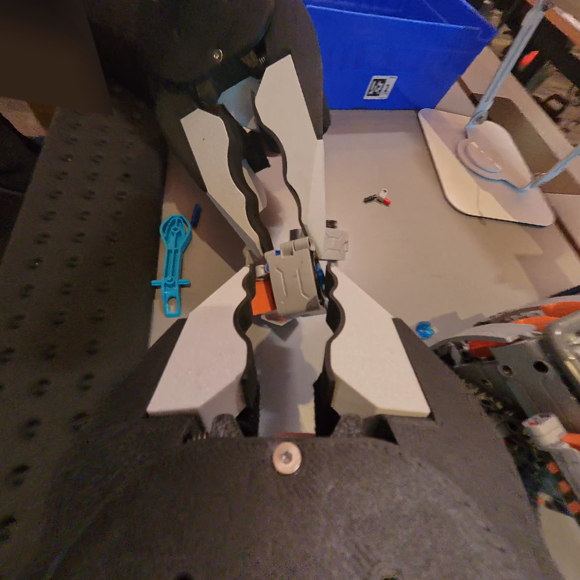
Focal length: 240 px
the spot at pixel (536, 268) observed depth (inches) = 11.7
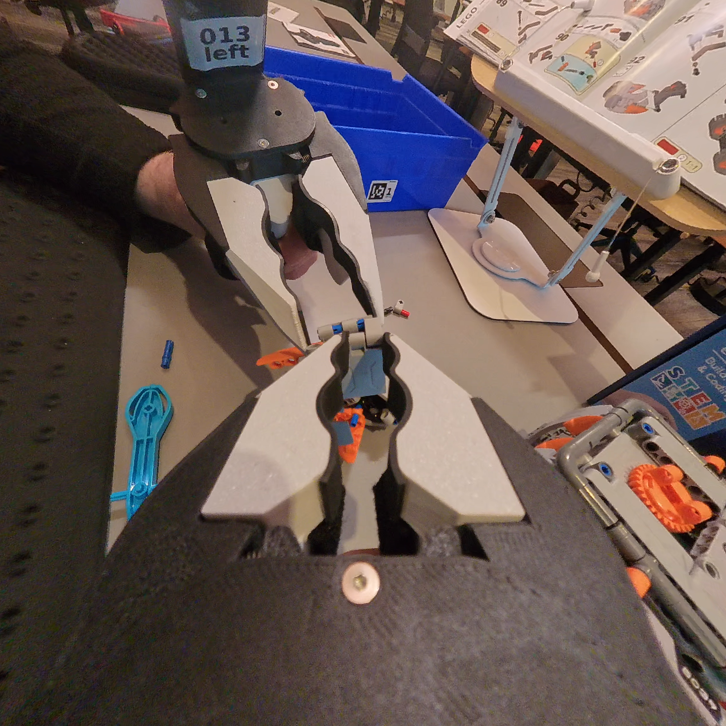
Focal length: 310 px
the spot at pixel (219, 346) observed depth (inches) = 10.2
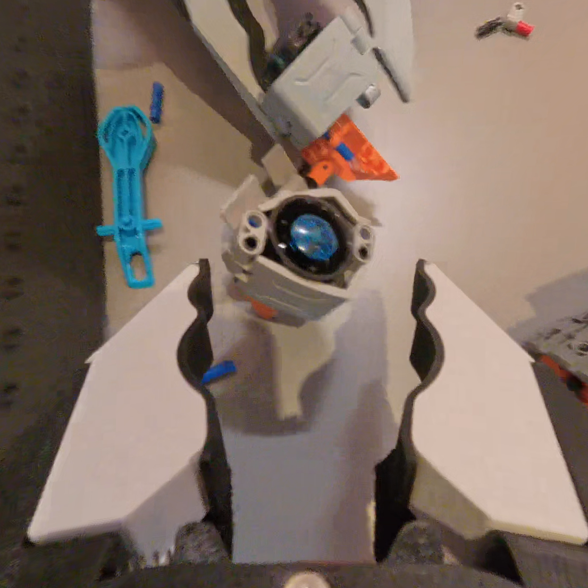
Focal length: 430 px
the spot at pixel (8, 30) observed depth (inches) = 8.9
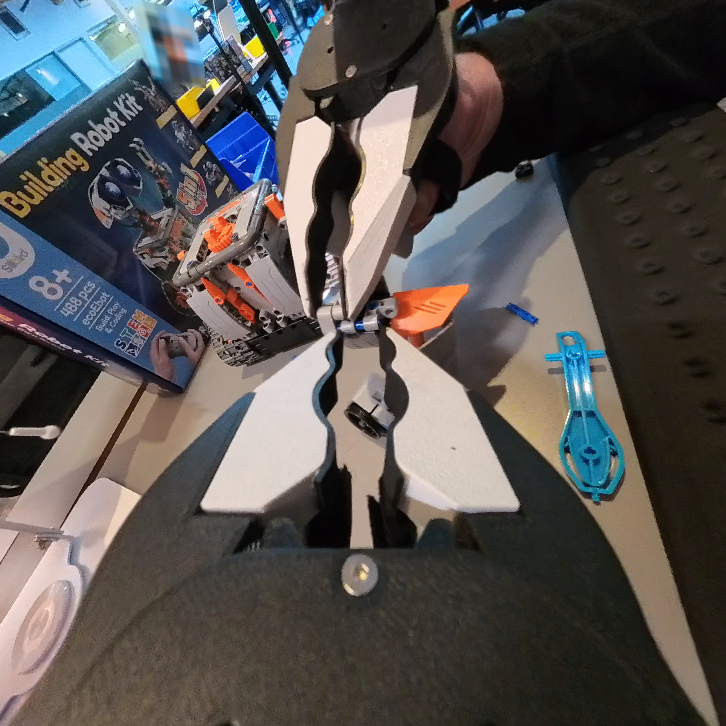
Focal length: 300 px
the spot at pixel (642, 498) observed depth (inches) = 5.5
